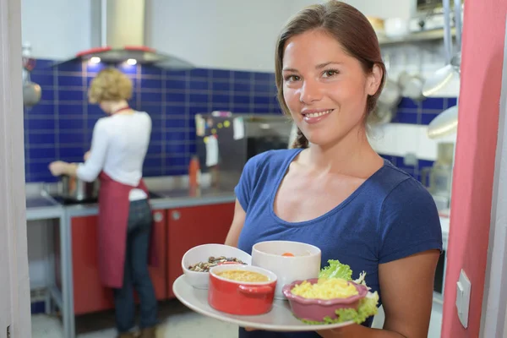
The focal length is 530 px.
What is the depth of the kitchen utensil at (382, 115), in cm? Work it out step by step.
Edge pixels: (368, 124), (396, 106)
Actual size ≈ 22.8 cm
Size in pixels = sqrt((396 - 368)^2 + (124 - 106)^2) = 33 px
Depth = focal length * actual size / size in pixels = 530 * 22.8 / 33 = 366.2 cm
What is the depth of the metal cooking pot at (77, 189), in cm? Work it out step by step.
Edge pixels: (61, 186), (97, 192)
Actual size ≈ 21.5 cm
Size in pixels = sqrt((97 - 61)^2 + (192 - 186)^2) = 36 px
Depth = focal length * actual size / size in pixels = 530 * 21.5 / 36 = 316.5 cm
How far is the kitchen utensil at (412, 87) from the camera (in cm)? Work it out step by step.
Edge pixels: (414, 74), (414, 100)
Actual size ≈ 17.1 cm
Size in pixels = 100 - 74 = 26 px
Depth = focal length * actual size / size in pixels = 530 * 17.1 / 26 = 348.6 cm
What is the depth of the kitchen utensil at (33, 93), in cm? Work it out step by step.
Edge pixels: (30, 81), (30, 106)
Actual size ≈ 14.8 cm
Size in pixels = 106 - 81 = 25 px
Depth = focal length * actual size / size in pixels = 530 * 14.8 / 25 = 313.8 cm
